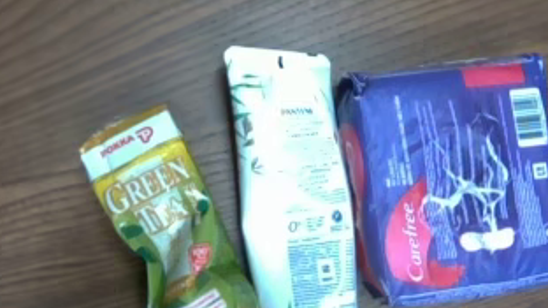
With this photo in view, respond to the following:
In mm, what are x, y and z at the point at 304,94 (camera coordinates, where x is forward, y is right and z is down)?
(332, 18, -35)

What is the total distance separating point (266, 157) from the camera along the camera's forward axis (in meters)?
0.321

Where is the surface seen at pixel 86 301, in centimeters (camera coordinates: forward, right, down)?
(34.2, -10.9, 8.5)

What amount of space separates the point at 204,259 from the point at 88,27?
0.164 m

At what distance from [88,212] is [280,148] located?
0.400ft

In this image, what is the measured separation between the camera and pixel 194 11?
0.359 metres

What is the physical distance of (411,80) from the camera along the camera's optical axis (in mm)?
316

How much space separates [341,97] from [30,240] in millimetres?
201

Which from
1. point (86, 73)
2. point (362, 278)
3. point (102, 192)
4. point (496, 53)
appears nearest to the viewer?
point (102, 192)

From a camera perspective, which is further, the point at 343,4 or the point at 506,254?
the point at 343,4

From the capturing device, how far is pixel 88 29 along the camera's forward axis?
1.153ft

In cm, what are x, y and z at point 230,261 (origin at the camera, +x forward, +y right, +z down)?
(31.1, -2.3, 5.7)

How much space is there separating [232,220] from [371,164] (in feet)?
0.313

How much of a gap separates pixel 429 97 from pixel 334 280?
11.3 cm

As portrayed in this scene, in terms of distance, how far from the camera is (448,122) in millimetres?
311

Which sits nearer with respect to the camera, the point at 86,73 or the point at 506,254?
the point at 506,254

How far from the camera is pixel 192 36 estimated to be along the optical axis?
35.8cm

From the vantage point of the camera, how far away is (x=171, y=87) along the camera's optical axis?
35.4cm

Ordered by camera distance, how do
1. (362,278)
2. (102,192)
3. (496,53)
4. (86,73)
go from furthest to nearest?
(496,53) → (86,73) → (362,278) → (102,192)

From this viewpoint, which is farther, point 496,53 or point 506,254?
point 496,53

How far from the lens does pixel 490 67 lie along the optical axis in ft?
1.054

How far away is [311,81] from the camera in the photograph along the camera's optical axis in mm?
339

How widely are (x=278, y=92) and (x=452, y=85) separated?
9.8cm
